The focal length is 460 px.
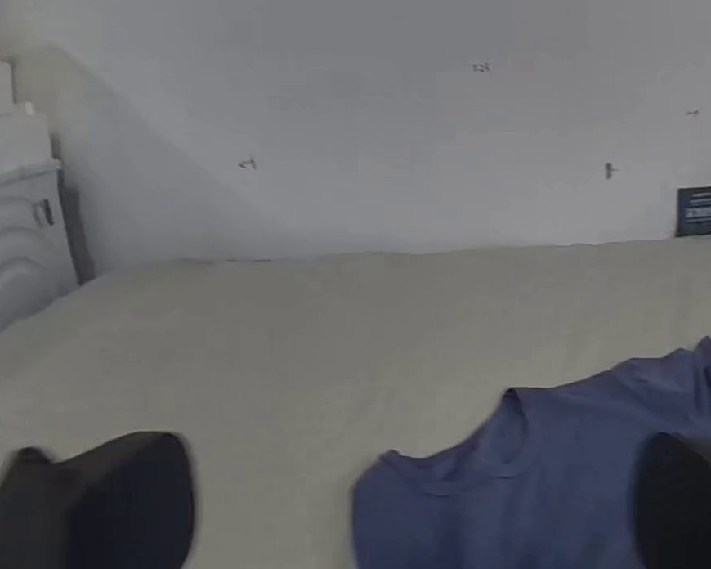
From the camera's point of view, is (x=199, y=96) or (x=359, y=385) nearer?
(x=359, y=385)

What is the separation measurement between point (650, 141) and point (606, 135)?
5.39 inches

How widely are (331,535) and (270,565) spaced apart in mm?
61

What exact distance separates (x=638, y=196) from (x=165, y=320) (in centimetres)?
120.7

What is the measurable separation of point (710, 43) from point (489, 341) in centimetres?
109.5

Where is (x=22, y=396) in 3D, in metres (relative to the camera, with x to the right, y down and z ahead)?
(-0.534, 0.190, 0.619)

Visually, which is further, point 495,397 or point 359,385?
point 359,385

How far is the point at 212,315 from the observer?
88.1 cm

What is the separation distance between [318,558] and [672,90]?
1316 millimetres

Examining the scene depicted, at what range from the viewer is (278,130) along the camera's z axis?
118.8 centimetres

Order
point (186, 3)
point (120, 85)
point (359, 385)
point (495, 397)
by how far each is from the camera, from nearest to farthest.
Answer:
point (495, 397)
point (359, 385)
point (186, 3)
point (120, 85)

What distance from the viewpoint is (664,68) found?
0.961 metres

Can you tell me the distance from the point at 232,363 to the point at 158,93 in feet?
3.013

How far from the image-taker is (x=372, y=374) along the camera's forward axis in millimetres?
627

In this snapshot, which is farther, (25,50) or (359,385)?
(25,50)

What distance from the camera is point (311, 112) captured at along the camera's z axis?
1.158 m

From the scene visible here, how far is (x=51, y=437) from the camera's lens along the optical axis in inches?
20.68

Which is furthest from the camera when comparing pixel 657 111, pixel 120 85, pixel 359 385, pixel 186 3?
pixel 120 85

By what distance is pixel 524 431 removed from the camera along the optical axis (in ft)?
1.509

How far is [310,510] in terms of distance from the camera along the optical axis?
0.412m

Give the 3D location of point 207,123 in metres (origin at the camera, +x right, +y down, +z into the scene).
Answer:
(-0.421, -0.437, 1.210)

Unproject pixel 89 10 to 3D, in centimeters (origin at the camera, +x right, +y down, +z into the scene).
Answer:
(-86.5, -81.7, 113.9)

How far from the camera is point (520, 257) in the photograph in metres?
1.024
